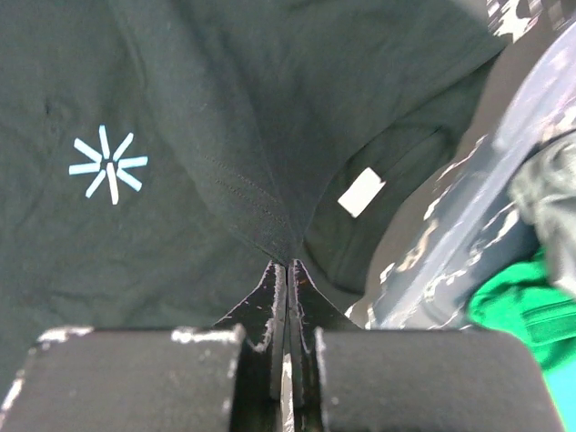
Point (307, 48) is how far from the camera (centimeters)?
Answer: 26.3
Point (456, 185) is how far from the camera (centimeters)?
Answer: 29.3
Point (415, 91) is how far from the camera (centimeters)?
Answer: 27.1
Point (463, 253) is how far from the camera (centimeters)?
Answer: 30.5
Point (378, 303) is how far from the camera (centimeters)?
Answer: 29.7
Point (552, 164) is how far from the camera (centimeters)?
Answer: 26.4
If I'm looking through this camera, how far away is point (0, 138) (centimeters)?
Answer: 25.3
